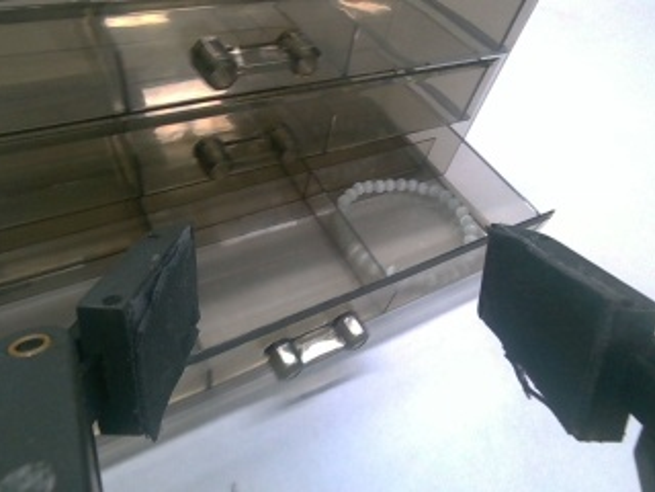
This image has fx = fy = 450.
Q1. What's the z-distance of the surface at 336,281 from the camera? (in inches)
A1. 7.2 inches.

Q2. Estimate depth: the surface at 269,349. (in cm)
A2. 13.7 centimetres.

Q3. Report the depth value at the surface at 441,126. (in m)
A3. 0.201 metres.

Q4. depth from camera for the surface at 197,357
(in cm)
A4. 12.0 centimetres.

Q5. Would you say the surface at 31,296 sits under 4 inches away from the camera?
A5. No.

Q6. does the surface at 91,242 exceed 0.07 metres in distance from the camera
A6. Yes.

